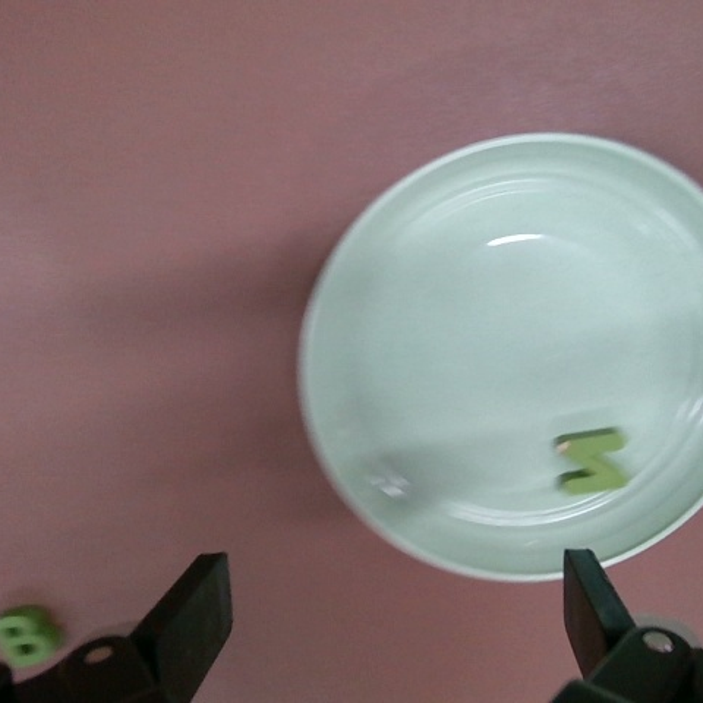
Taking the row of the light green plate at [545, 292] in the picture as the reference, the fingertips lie below it.
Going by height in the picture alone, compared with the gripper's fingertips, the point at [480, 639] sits lower.
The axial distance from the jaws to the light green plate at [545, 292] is 0.10 metres.
